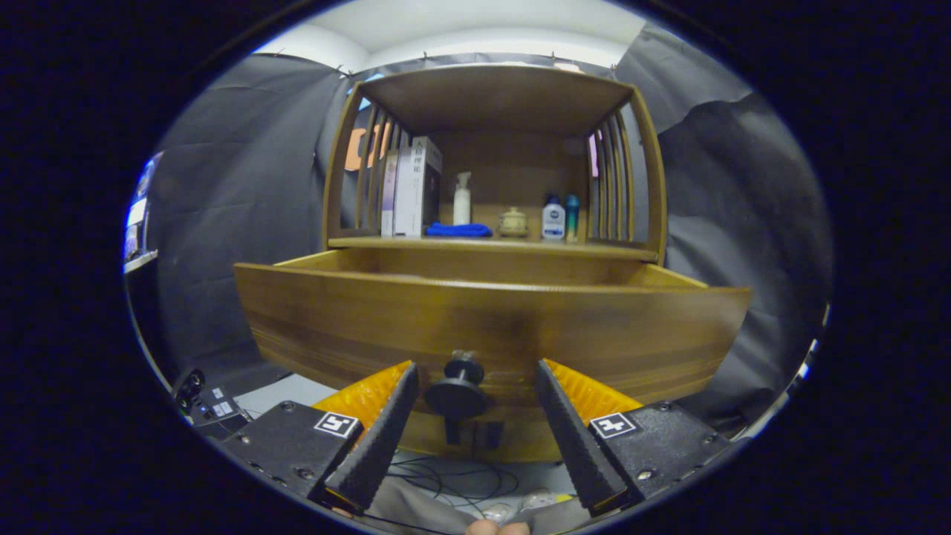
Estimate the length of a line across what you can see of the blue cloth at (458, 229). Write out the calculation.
Physical size ≈ 14.2 cm
Endpoints: (427, 228), (491, 231)
Apparent size = √((491 − 427)² + (231 − 228)²) = 64 px
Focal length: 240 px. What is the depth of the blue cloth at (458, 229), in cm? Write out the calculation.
Depth = focal length × physical size ÷ apparent size = 240 × 14.2 ÷ 64 = 53.2 cm
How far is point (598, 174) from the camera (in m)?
0.49
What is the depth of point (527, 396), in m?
0.15
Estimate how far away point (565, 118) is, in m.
0.46
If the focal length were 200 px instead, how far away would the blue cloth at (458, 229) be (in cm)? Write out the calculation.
Depth = focal length × physical size ÷ apparent size = 200 × 14.2 ÷ 64 = 44.4 cm
